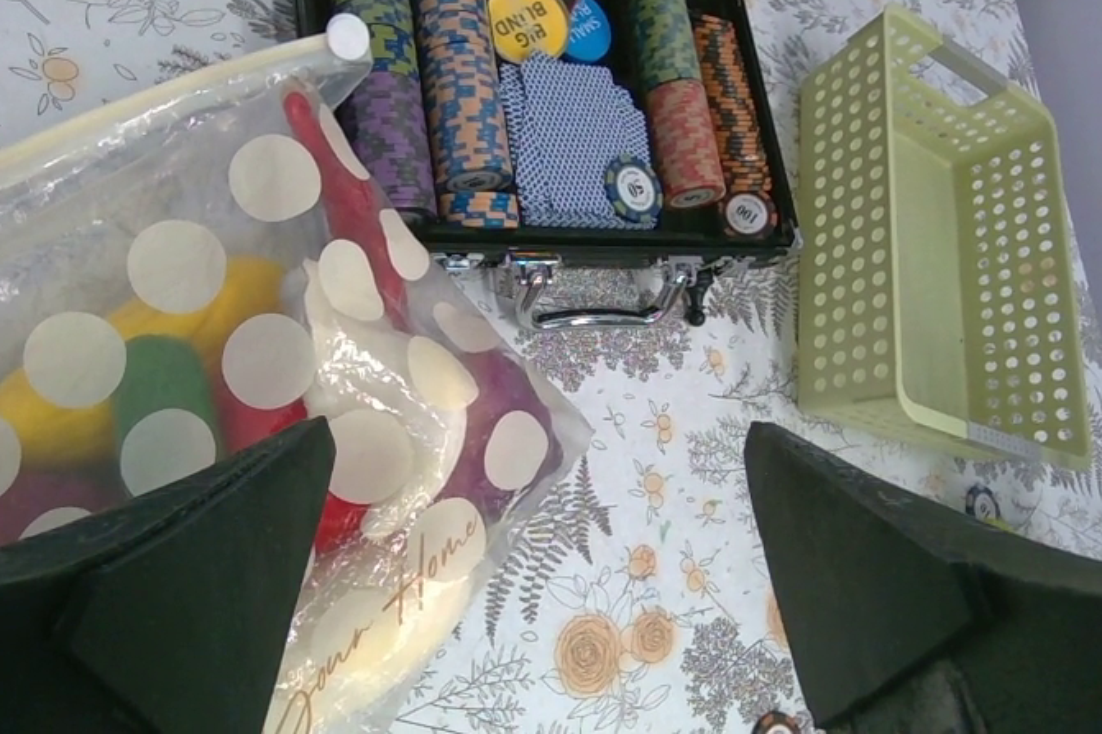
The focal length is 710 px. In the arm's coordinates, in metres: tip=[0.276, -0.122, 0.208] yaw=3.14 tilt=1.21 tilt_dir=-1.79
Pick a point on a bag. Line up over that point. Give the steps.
Bag: at (390, 440)
Where the gripper would land: (401, 474)
Error right in the image ≈ -0.005 m
Error up in the image ≈ 0.010 m
Image right, in the arm's axes = (cos(yaw), sin(yaw)) = (cos(3.14), sin(3.14)) = (-1.000, 0.002)
Image up, in the arm's axes = (-sin(yaw), cos(yaw)) = (-0.002, -1.000)
Move = error right · image right + error up · image up = -0.005 · (-1.000, 0.002) + 0.010 · (-0.002, -1.000) = (0.005, -0.010) m
Target = tip + move = (0.276, -0.122) + (0.005, -0.010) = (0.281, -0.132) m
Length of the move = √(0.005² + (-0.010)²) = 0.011 m
Lined up already (within 0.02 m)? 0.011 < 0.02, so yes
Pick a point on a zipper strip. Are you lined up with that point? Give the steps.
Zipper strip: at (94, 119)
Where the gripper would land: (401, 474)
Error right in the image ≈ -0.101 m
Error up in the image ≈ 0.106 m
Image right, in the arm's axes = (cos(yaw), sin(yaw)) = (cos(3.14), sin(3.14)) = (-1.000, 0.002)
Image up, in the arm's axes = (-sin(yaw), cos(yaw)) = (-0.002, -1.000)
Move = error right · image right + error up · image up = -0.101 · (-1.000, 0.002) + 0.106 · (-0.002, -1.000) = (0.101, -0.106) m
Target = tip + move = (0.276, -0.122) + (0.101, -0.106) = (0.377, -0.228) m
Length of the move = √(0.101² + (-0.106)²) = 0.146 m
Lined up (within 0.02 m)? 0.146 ≥ 0.02, so no
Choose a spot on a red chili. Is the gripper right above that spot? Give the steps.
Red chili: at (324, 161)
Where the gripper would land: (401, 474)
Error right in the image ≈ -0.032 m
Error up in the image ≈ 0.105 m
Image right, in the arm's axes = (cos(yaw), sin(yaw)) = (cos(3.14), sin(3.14)) = (-1.000, 0.002)
Image up, in the arm's axes = (-sin(yaw), cos(yaw)) = (-0.002, -1.000)
Move = error right · image right + error up · image up = -0.032 · (-1.000, 0.002) + 0.105 · (-0.002, -1.000) = (0.032, -0.105) m
Target = tip + move = (0.276, -0.122) + (0.032, -0.105) = (0.308, -0.227) m
Length of the move = √(0.032² + (-0.105)²) = 0.110 m
Lined up (within 0.02 m)? 0.110 ≥ 0.02, so no
